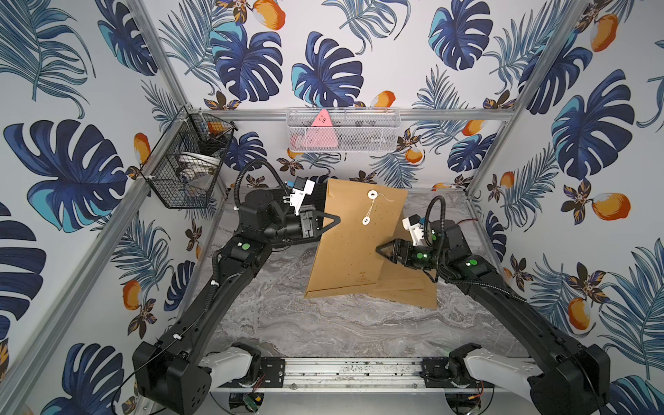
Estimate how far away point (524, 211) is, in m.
0.915
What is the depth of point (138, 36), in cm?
73.8
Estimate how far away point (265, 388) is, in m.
0.733
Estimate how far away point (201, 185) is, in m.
0.829
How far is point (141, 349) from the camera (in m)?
0.397
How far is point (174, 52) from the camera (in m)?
0.807
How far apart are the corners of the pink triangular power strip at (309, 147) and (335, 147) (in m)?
0.096
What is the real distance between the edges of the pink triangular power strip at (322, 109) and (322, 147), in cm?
13.4
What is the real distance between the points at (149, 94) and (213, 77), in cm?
20.3
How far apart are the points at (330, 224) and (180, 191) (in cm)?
54.7
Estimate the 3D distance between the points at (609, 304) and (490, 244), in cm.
50.4
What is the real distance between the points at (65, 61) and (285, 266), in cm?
77.3
